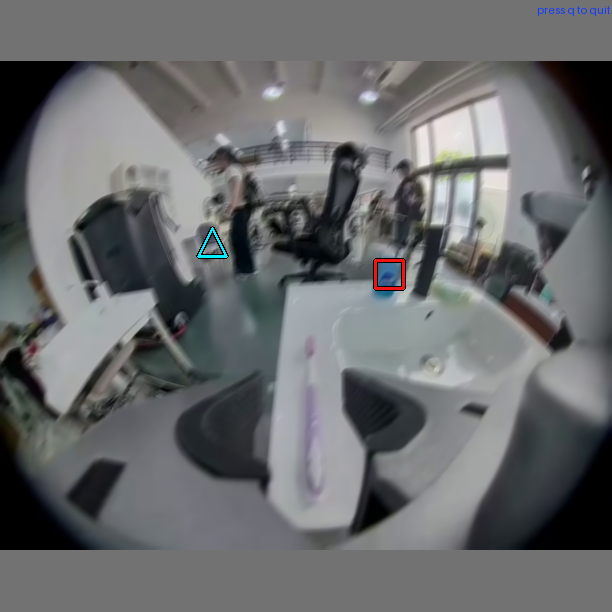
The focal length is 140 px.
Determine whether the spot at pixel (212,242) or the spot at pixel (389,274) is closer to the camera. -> The spot at pixel (389,274)
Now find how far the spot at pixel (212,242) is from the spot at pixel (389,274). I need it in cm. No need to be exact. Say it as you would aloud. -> Three hundred thirty-five centimetres
